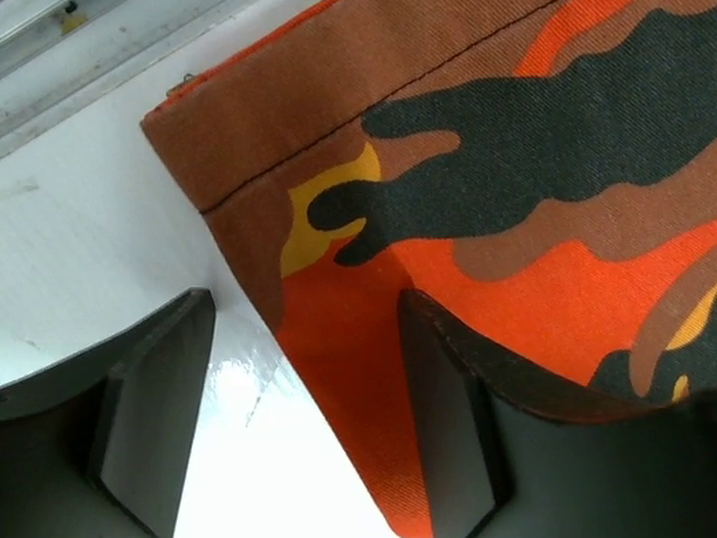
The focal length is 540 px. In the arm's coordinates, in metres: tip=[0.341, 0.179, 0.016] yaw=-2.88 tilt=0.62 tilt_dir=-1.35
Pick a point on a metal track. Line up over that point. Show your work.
Metal track: at (87, 13)
Where the gripper would land: (302, 298)
Offset right in the image ≈ -0.071 m
Offset up in the image ≈ 0.081 m
Image right, in the arm's axes = (cos(yaw), sin(yaw)) = (cos(-2.88), sin(-2.88)) = (-0.966, -0.259)
Image up, in the arm's axes = (-sin(yaw), cos(yaw)) = (0.259, -0.966)
Move = offset right · image right + offset up · image up = -0.071 · (-0.966, -0.259) + 0.081 · (0.259, -0.966) = (0.090, -0.060) m
Goal = tip + move = (0.341, 0.179) + (0.090, -0.060) = (0.431, 0.119) m
Distance to move = √(0.090² + (-0.060)²) = 0.108 m
Already lined up (within 0.02 m)? 0.108 ≥ 0.02, so no
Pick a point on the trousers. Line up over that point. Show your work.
Trousers: at (539, 109)
Where the gripper would land: (302, 298)
Offset right in the image ≈ 0.059 m
Offset up in the image ≈ 0.050 m
Image right, in the arm's axes = (cos(yaw), sin(yaw)) = (cos(-2.88), sin(-2.88)) = (-0.966, -0.259)
Image up, in the arm's axes = (-sin(yaw), cos(yaw)) = (0.259, -0.966)
Move = offset right · image right + offset up · image up = 0.059 · (-0.966, -0.259) + 0.050 · (0.259, -0.966) = (-0.044, -0.064) m
Goal = tip + move = (0.341, 0.179) + (-0.044, -0.064) = (0.297, 0.115) m
Distance to move = √((-0.044)² + (-0.064)²) = 0.078 m
Already lined up (within 0.02 m)? 0.078 ≥ 0.02, so no
